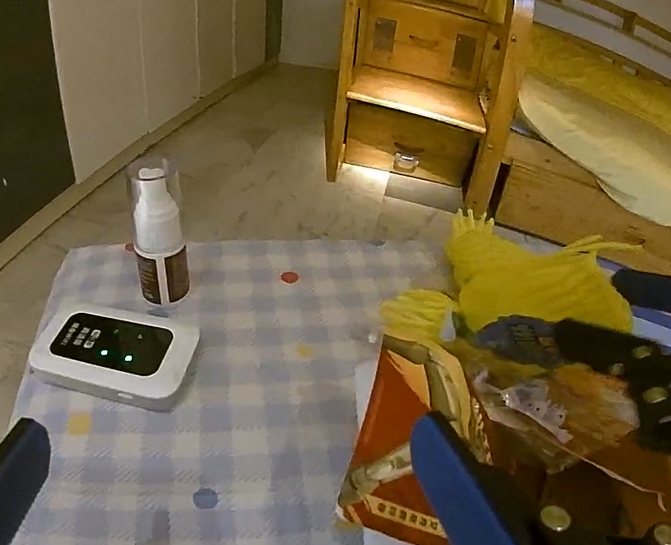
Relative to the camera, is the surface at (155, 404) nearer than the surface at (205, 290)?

yes

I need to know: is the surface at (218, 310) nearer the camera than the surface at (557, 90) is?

yes

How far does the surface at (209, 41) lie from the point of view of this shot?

~1.617 m

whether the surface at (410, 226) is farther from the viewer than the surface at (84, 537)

yes

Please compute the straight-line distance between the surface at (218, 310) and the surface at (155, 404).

~0.088 m

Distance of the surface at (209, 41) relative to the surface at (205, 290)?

~1.650 m

